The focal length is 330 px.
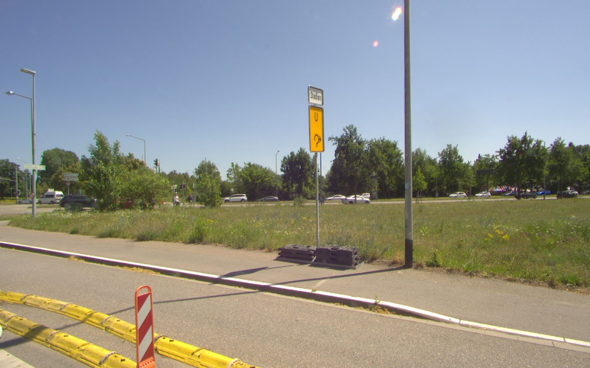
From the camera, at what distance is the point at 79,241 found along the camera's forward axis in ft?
35.5

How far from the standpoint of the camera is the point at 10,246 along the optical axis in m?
10.8

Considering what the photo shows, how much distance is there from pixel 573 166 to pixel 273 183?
53964mm

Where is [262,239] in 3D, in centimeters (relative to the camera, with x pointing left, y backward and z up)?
(90, -922, -149)

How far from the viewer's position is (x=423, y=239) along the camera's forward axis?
9169 millimetres

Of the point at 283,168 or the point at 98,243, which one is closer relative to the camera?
the point at 98,243

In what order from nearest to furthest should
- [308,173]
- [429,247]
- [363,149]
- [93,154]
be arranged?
[429,247] → [93,154] → [363,149] → [308,173]

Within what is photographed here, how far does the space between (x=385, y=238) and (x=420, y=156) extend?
73786 mm

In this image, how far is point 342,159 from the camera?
44.1 metres

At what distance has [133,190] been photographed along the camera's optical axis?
83.4 feet

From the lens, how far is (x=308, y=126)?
22.1 feet

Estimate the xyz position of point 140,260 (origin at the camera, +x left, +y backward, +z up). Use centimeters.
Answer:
(357, -765, -169)

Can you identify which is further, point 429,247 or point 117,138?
point 117,138

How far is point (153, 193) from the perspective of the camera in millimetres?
27256

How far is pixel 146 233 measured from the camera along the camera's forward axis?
10.7 meters

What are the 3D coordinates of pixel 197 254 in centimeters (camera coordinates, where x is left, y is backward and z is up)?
(238, -810, -167)

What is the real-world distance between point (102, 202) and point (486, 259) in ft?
80.7

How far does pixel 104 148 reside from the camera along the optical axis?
24.8 meters

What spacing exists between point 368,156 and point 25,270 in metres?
43.4

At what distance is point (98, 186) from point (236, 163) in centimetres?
4722

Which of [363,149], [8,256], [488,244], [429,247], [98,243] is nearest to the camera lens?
[429,247]

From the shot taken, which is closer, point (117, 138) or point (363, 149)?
point (117, 138)

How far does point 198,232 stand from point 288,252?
3.86m
